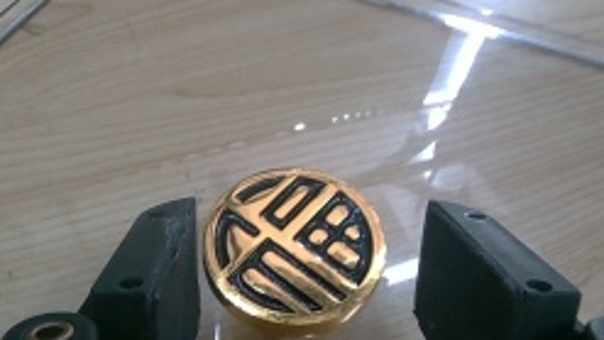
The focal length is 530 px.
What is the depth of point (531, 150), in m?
0.151
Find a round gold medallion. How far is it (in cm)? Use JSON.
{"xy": [294, 250], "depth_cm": 9.5}
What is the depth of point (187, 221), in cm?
9.3
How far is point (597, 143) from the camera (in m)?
0.153
